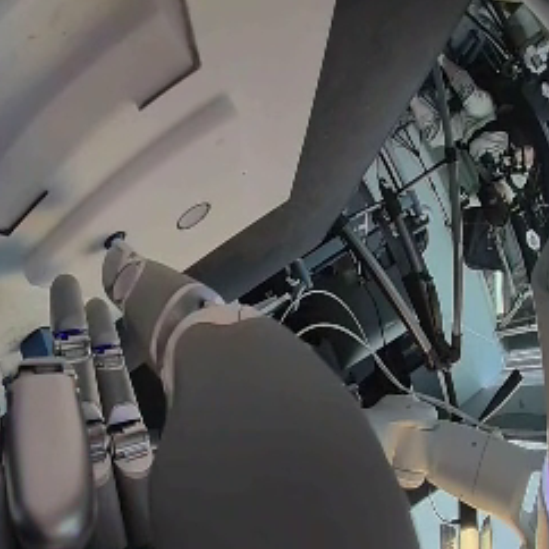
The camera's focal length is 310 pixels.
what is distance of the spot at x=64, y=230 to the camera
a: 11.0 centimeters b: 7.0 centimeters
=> a
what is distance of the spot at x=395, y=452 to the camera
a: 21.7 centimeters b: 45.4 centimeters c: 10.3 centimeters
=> b
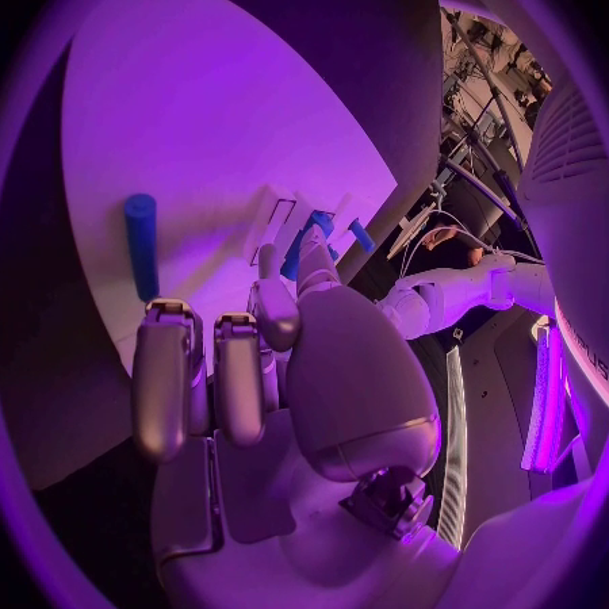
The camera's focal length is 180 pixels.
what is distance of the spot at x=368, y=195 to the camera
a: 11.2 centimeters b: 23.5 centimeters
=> b
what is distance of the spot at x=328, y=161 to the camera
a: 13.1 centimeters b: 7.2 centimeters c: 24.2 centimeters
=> a
